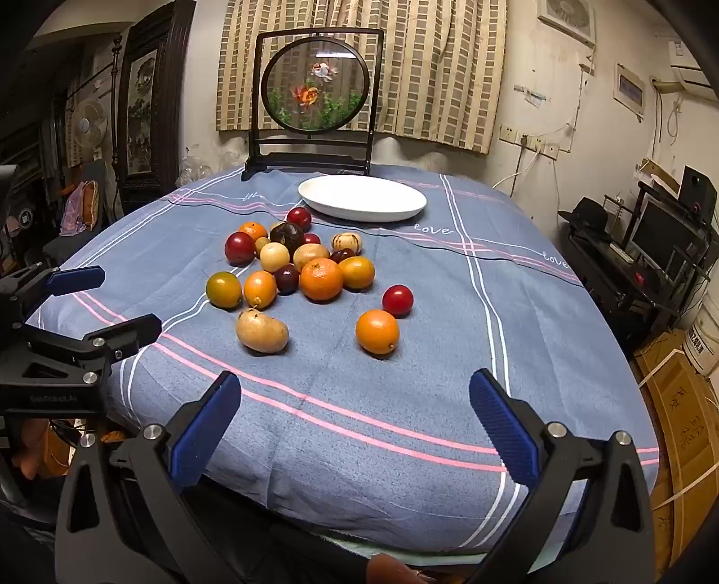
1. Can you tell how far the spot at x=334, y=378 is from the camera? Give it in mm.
202
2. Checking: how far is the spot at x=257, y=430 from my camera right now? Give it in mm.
157
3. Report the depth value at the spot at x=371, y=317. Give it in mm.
234
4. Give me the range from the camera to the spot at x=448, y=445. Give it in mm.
161
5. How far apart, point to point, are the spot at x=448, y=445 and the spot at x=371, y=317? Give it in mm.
122
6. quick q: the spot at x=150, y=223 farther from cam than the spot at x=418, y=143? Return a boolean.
false
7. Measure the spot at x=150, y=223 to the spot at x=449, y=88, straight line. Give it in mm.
1193
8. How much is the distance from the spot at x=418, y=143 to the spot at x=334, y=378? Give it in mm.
1311
